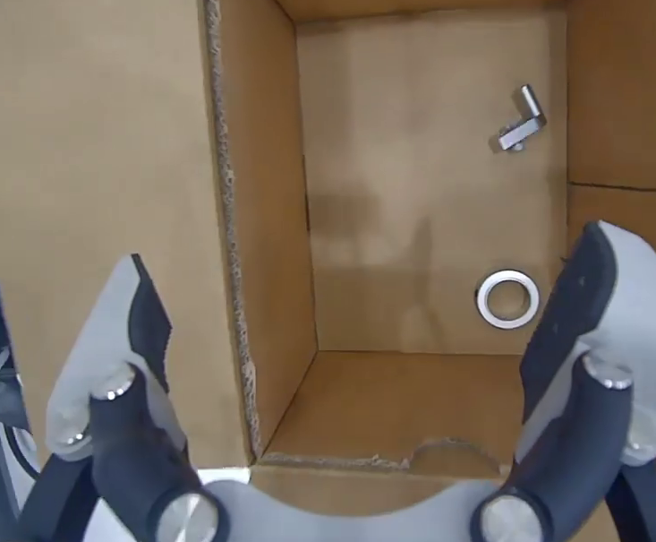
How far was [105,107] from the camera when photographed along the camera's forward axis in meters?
0.22

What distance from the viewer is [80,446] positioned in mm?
83

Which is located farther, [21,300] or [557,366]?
[21,300]

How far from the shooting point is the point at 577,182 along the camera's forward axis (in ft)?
1.00

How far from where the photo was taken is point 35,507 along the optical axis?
0.262ft

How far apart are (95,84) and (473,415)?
293 millimetres

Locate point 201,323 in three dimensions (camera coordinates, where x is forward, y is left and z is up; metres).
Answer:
(0.240, 0.070, -0.028)

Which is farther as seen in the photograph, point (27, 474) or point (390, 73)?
point (27, 474)

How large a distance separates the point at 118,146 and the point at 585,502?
0.24 meters

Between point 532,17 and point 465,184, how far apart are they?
0.469 ft

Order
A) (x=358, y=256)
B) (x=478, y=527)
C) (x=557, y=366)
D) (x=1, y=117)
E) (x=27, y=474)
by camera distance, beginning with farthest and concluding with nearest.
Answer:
(x=27, y=474) → (x=358, y=256) → (x=1, y=117) → (x=557, y=366) → (x=478, y=527)

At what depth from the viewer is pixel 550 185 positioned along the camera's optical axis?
328 millimetres

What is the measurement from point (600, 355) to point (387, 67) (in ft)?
1.04

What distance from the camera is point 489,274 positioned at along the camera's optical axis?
351mm

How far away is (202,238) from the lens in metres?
0.23

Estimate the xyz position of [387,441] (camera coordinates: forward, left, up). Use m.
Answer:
(0.266, -0.034, -0.104)

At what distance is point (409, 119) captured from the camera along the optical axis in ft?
1.11

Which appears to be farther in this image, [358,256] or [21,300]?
[358,256]

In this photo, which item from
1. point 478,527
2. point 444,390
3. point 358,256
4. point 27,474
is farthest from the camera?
point 27,474

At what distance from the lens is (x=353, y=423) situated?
28.8cm

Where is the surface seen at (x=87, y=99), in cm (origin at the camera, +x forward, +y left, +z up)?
(21.5, 12.3, 8.6)

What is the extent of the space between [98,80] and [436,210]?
0.25 meters

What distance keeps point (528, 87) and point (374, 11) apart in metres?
0.14
